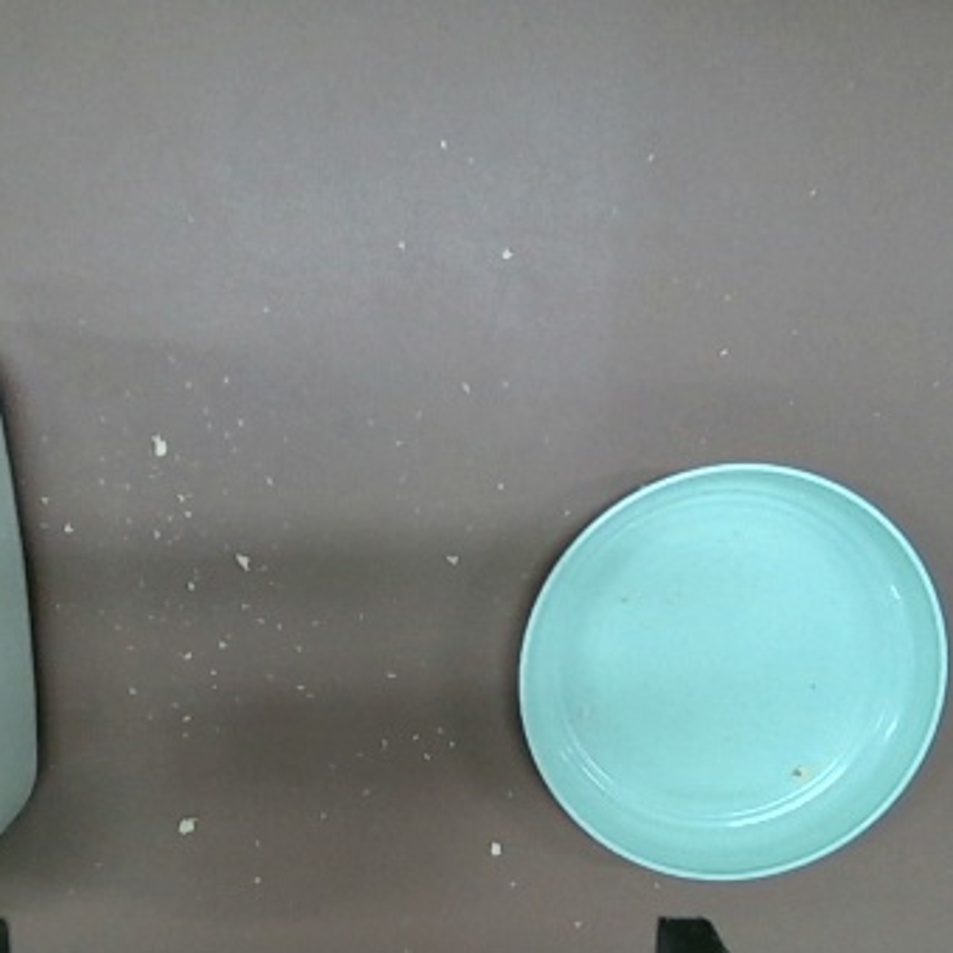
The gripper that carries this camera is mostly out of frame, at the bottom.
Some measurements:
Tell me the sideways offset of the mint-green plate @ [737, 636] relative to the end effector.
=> right 16.8 cm
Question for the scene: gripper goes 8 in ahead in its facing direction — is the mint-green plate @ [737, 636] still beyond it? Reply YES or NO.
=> YES
